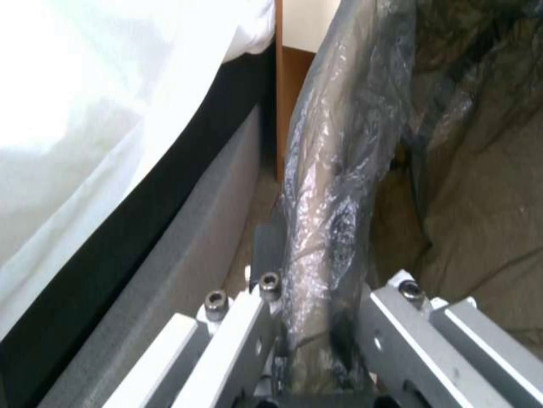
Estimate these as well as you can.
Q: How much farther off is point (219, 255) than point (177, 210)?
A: 8 centimeters.
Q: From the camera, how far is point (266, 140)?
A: 72 centimeters.
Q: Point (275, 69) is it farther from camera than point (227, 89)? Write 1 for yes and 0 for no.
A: 1
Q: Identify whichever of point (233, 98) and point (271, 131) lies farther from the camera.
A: Point (271, 131).
